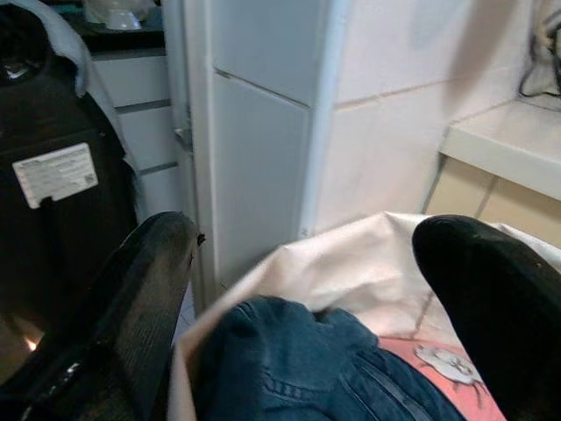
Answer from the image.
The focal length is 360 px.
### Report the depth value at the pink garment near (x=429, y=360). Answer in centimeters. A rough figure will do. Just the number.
34

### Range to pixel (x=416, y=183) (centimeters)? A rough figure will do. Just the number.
37

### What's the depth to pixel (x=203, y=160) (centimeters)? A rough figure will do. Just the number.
35

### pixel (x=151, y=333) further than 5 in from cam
No

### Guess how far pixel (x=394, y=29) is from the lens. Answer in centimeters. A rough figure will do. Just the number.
25

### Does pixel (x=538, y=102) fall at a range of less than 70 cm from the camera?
Yes

